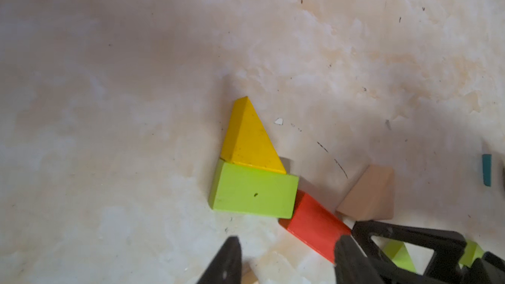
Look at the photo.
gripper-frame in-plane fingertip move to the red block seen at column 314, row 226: 0.022 m right; 0.077 m down.
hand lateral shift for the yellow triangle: 0.024 m left.
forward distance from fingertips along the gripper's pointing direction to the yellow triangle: 0.072 m.
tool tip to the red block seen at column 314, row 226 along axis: 0.074 m.
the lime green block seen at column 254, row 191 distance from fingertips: 0.086 m.
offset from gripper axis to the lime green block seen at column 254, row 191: 0.023 m left; 0.042 m down.
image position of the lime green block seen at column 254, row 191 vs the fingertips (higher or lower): Higher.
